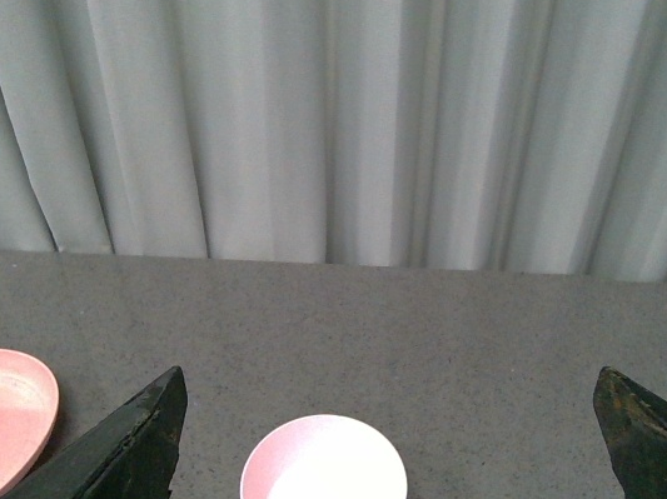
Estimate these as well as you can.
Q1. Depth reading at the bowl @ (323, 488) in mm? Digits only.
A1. 401

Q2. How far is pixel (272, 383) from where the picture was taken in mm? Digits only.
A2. 510

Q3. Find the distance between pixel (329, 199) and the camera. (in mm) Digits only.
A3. 716

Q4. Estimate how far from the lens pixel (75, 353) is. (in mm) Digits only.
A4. 554

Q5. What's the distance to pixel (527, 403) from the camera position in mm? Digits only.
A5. 484

